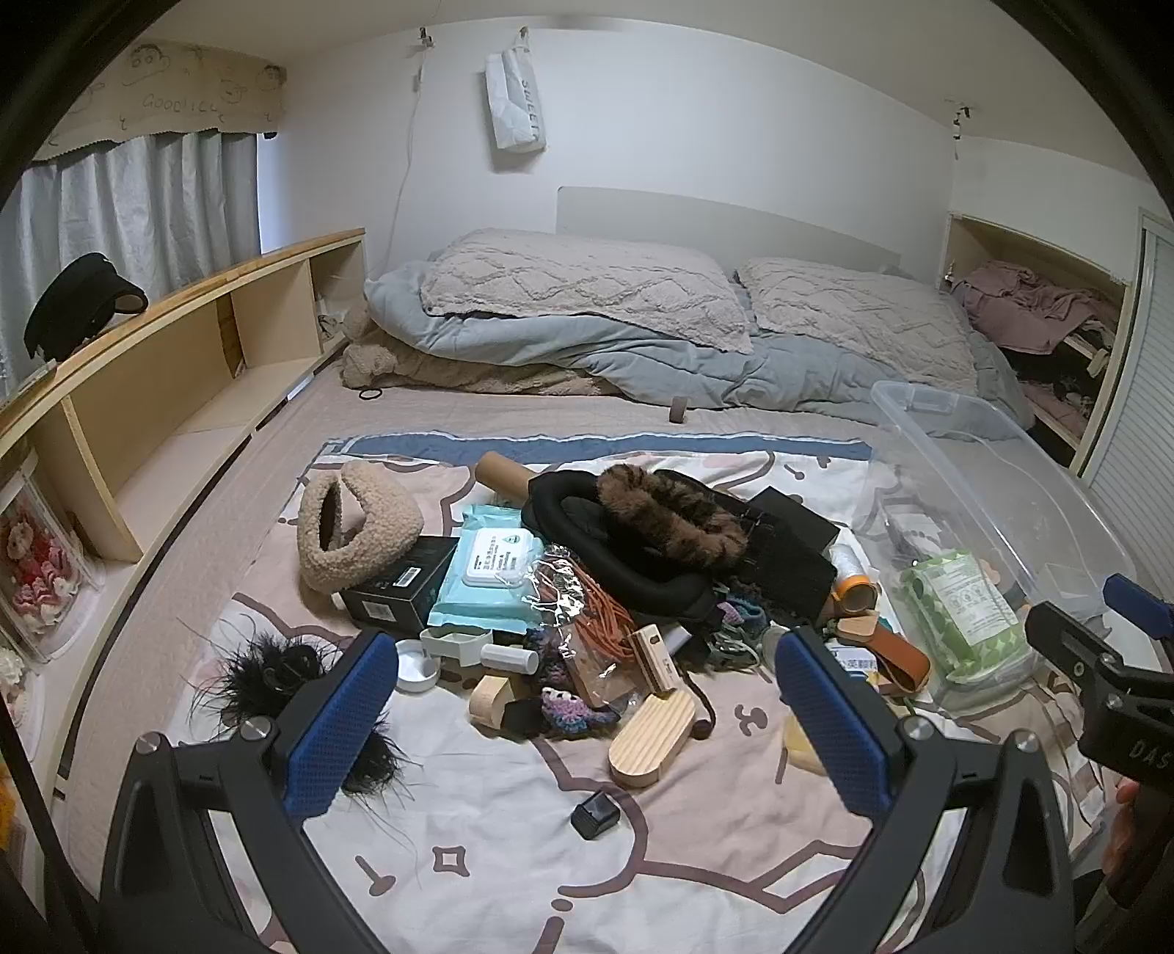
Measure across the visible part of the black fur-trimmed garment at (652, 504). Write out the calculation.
Physical size ~ 14.9 cm
Endpoints: (602, 473), (740, 558)
Apparent size = sqrt((740 - 602)**2 + (558 - 473)**2) = 162 px
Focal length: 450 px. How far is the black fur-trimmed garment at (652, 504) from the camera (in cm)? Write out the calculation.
Depth = focal length * physical size / apparent size = 450 * 14.9 / 162 = 41.4 cm
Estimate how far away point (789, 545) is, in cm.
43.0
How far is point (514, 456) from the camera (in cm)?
65.8
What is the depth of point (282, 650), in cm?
33.7
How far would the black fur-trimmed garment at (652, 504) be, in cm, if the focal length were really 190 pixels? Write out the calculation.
Depth = focal length * physical size / apparent size = 190 * 14.9 / 162 = 17.5 cm
